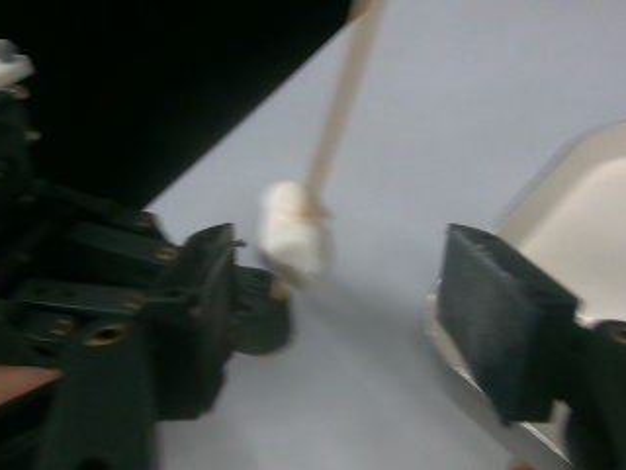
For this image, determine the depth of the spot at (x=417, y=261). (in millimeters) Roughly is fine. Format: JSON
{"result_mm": 238}
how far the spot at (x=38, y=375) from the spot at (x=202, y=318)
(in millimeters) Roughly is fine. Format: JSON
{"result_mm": 90}
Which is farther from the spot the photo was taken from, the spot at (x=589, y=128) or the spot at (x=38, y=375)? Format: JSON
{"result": "spot at (x=589, y=128)"}
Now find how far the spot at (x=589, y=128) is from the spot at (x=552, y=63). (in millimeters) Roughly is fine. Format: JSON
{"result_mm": 69}
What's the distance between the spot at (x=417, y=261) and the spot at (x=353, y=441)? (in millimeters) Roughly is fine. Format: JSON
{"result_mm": 99}
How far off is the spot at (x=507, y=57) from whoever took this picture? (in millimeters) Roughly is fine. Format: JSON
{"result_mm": 307}
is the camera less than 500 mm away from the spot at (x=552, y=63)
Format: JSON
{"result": true}
